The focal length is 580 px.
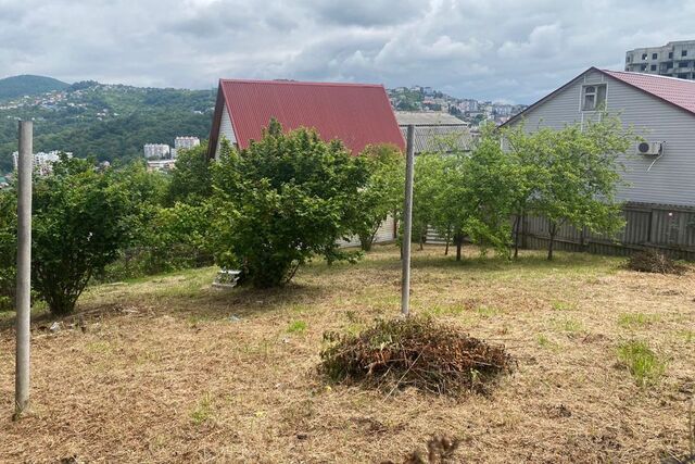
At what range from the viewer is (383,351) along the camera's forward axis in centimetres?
495

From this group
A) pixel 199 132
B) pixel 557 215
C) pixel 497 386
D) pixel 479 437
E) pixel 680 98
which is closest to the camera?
pixel 479 437

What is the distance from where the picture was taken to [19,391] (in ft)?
15.1

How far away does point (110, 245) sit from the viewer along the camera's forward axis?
29.6 feet

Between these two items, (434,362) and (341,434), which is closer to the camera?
(341,434)

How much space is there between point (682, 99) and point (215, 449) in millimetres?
19685

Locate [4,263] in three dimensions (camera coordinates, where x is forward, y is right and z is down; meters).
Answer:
(8.62, -5.13, 0.47)

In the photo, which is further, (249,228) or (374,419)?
(249,228)

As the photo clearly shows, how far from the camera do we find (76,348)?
6770 mm

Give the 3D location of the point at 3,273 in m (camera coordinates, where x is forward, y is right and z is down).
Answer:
(8.55, -5.10, 0.61)

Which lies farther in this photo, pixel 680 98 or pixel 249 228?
pixel 680 98

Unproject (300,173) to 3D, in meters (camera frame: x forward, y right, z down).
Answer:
(10.09, -0.83, -1.03)

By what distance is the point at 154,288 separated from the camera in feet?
41.6

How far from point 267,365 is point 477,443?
244 cm

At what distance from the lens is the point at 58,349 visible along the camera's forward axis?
677 cm

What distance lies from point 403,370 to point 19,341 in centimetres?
308

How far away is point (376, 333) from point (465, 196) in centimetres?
942

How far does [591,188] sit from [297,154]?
9532mm

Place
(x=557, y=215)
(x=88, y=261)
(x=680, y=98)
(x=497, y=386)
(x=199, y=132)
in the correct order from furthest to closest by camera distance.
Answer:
(x=199, y=132) → (x=680, y=98) → (x=557, y=215) → (x=88, y=261) → (x=497, y=386)

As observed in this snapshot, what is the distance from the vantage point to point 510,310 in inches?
314

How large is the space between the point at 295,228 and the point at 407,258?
2.93 m

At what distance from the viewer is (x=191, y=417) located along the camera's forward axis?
4414mm

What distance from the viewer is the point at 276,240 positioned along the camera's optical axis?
930cm
